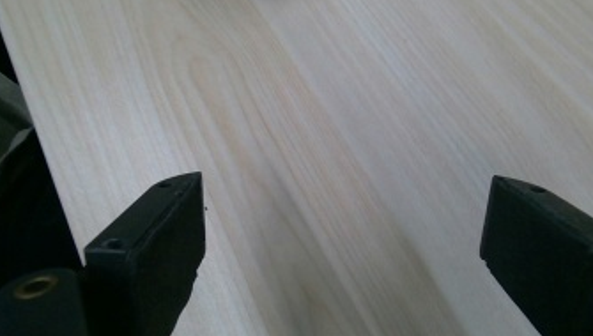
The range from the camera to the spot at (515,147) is 5 inches.
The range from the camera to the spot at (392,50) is 6 inches.
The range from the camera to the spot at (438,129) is 6 inches.
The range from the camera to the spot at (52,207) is 10 inches.
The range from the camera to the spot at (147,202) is 3 inches.
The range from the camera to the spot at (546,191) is 3 inches.
